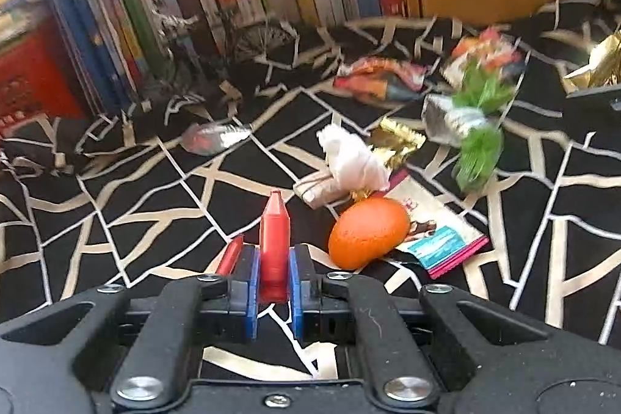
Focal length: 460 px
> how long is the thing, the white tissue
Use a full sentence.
The longest visible dimension of the white tissue is 5.5 cm.
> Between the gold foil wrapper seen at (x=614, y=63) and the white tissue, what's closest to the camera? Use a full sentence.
Comparing the gold foil wrapper seen at (x=614, y=63) and the white tissue, the smaller distance from the camera belongs to the gold foil wrapper.
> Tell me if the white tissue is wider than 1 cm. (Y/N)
Y
